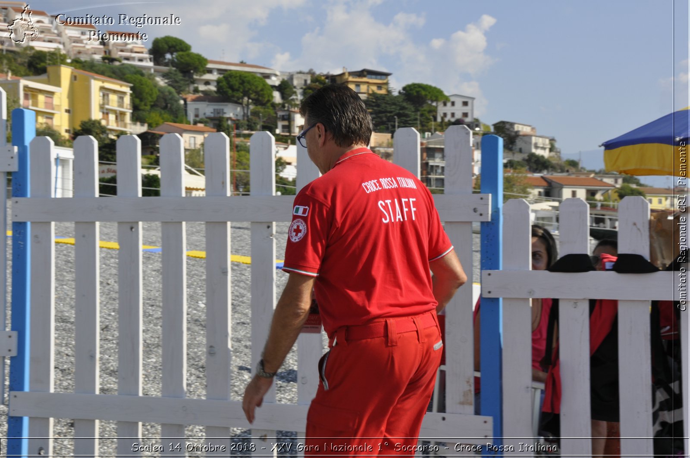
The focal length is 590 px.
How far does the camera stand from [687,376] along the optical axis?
2.63 m

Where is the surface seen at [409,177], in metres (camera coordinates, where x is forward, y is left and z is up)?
(2.17, -0.23, 0.19)

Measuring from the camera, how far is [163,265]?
9.93ft

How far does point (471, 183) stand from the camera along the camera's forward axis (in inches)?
110

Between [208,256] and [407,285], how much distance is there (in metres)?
1.31

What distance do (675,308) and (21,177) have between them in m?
3.34

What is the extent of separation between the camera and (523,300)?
2.76 meters

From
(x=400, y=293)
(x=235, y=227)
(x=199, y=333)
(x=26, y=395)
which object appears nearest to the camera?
(x=400, y=293)

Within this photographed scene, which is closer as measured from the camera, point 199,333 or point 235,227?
point 199,333

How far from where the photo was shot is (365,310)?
1946 millimetres

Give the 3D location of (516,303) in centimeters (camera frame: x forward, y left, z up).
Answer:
(277, -80, -35)

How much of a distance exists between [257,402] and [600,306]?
5.32ft

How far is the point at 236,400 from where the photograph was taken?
2.94 meters

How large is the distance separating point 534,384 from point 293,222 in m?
1.59

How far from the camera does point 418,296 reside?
206 centimetres

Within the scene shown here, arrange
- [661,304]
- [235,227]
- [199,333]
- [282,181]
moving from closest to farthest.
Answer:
[661,304] → [199,333] → [235,227] → [282,181]

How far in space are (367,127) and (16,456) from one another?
2.66m

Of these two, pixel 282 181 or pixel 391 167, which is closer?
pixel 391 167

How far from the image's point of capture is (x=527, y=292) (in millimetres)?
2736

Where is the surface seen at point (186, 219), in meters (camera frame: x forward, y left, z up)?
(2.97, 0.79, 0.05)

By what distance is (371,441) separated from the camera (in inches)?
77.0

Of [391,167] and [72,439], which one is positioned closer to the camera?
[391,167]

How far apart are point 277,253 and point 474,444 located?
8.39 m
